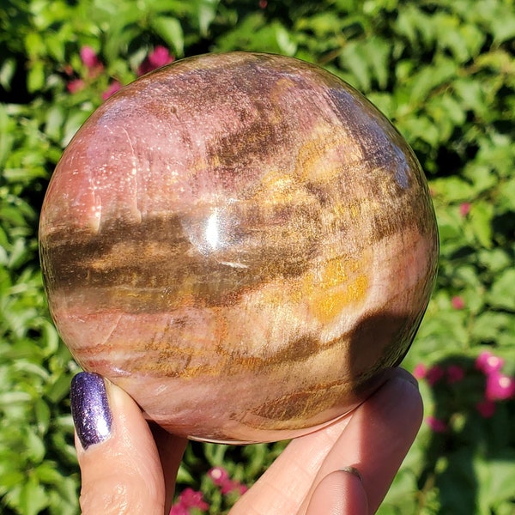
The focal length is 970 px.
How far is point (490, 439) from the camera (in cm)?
50.0
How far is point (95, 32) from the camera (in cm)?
53.8
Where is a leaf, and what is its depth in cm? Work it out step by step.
Pixel: (482, 222)
Edges: (480, 201), (485, 247)
Size in pixels = √((485 − 480)² + (247 − 201)²) = 46 px
True size ≈ 2.8 cm
Distance from the camera = focal length × true size / size in pixels = 970 × 2.8 / 46 = 59.0 cm
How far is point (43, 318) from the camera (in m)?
0.499
